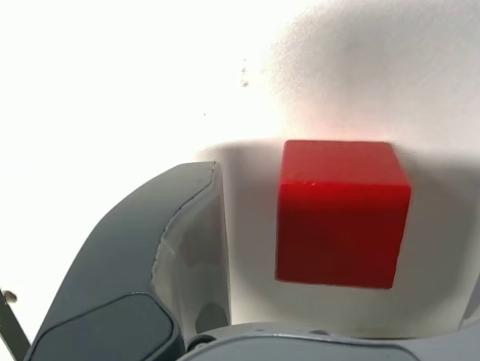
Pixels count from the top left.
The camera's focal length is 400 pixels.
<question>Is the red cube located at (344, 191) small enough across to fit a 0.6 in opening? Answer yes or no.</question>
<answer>no</answer>
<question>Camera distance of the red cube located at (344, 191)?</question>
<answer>About 11.9 cm.</answer>
